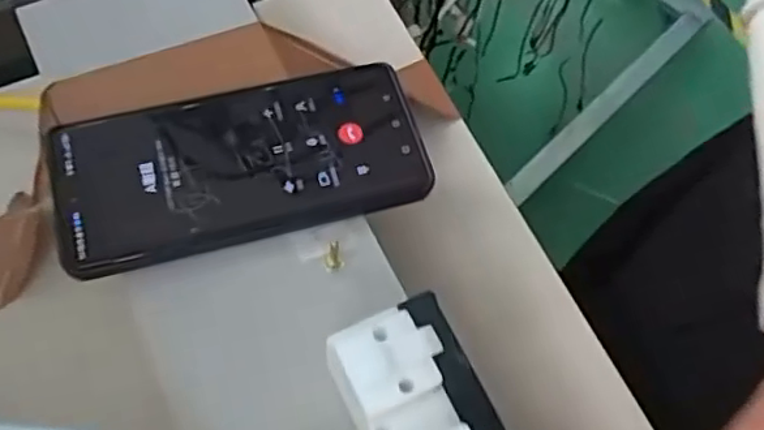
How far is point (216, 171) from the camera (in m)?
0.332
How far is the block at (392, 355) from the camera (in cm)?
26.4
